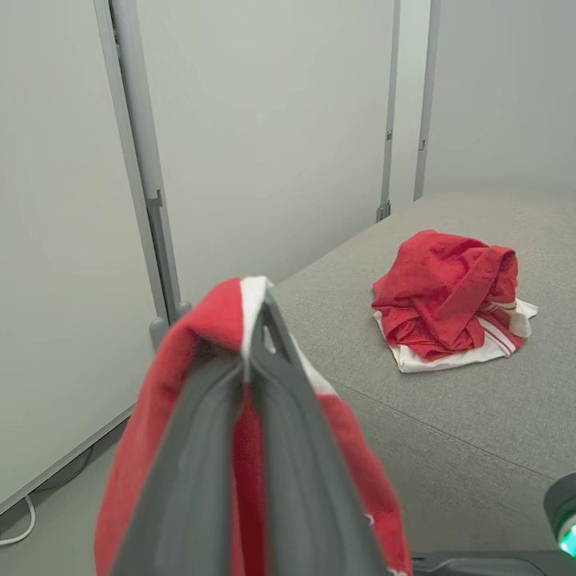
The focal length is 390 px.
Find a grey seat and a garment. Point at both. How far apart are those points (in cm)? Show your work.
Grey seat: pixel (482, 429), depth ≈ 38.7 cm
Garment: pixel (453, 317), depth ≈ 45.5 cm
Offset across the image ≈ 10.6 cm
Depth offset = 45.5 - 38.7 = 6.8 cm
Total distance = sqrt(offset across the image^2 + depth offset^2) = sqrt(10.6^2 + 6.8^2) = 12.6 cm
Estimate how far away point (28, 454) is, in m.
0.669
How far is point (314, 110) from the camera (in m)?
1.097
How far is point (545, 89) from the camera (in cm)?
111.3
